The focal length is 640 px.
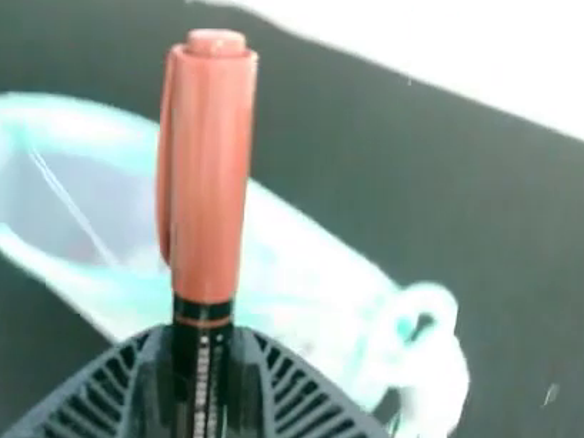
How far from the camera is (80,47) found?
1.526ft

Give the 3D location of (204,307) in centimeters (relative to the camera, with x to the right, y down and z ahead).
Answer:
(-1.7, 1.7, 12.4)

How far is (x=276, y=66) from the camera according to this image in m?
0.467

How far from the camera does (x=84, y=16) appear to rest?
18.91 inches

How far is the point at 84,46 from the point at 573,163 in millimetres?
345

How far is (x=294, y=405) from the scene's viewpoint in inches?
4.35

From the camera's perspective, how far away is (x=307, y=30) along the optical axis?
48.8cm

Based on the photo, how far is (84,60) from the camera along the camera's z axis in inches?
18.07

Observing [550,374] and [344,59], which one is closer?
[550,374]

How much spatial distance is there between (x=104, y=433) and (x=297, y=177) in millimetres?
326

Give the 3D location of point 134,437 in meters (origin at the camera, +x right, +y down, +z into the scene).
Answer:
(-0.027, 0.037, 0.106)

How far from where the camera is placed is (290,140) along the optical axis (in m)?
0.434

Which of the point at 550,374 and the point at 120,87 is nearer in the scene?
the point at 550,374

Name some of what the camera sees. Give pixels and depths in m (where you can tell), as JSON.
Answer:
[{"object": "brown cap", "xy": [203, 189], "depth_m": 0.114}, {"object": "pouch", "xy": [249, 261]}]

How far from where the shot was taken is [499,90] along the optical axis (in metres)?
0.460

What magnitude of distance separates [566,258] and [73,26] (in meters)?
0.374

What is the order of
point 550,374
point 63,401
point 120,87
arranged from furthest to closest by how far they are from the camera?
point 120,87 > point 550,374 > point 63,401

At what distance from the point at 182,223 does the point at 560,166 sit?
369mm
